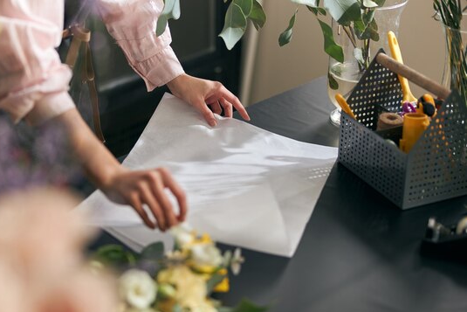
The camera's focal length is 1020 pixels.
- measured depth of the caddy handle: 6.9 feet
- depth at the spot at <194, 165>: 6.9 feet
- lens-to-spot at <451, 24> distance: 7.0 feet
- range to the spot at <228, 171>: 6.9 feet
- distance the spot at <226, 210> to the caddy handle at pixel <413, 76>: 1.7 feet
